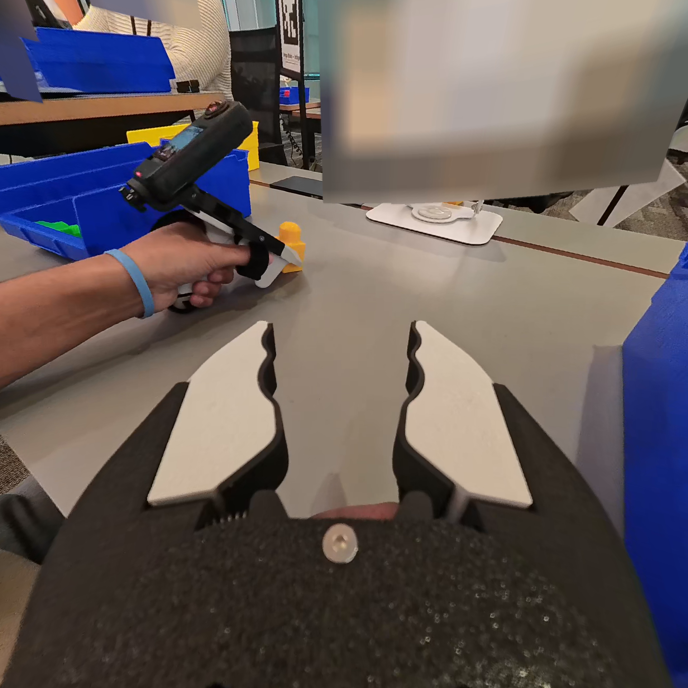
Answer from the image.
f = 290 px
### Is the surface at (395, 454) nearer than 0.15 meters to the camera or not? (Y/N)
Y

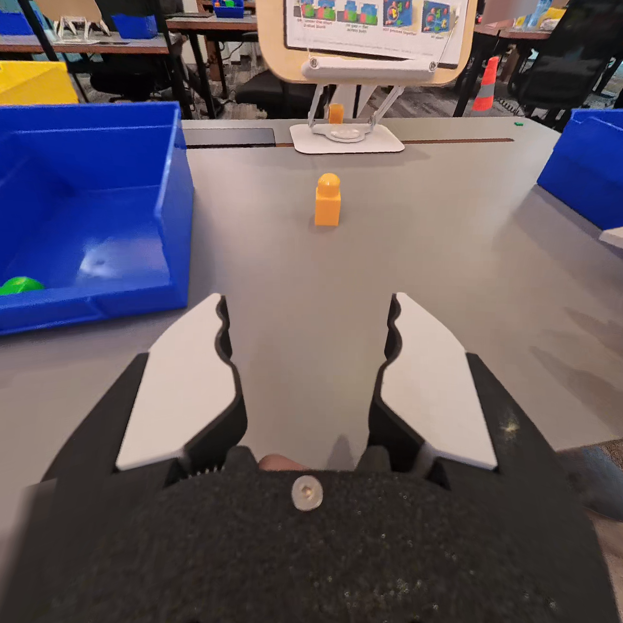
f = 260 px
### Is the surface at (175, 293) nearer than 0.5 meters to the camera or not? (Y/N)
Y

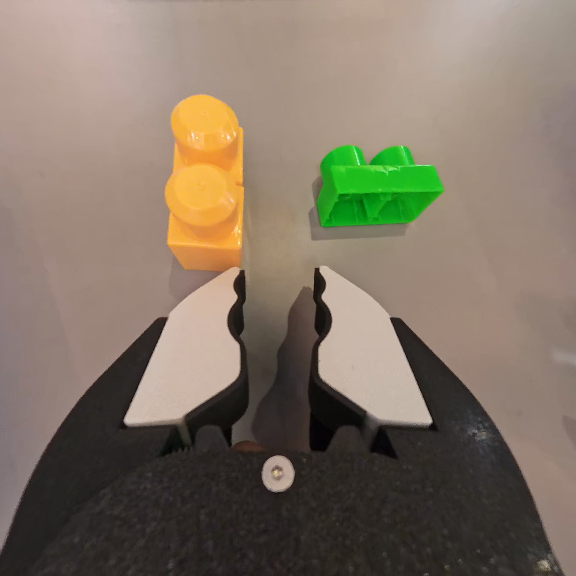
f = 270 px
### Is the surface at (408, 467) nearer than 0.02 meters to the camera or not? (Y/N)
N

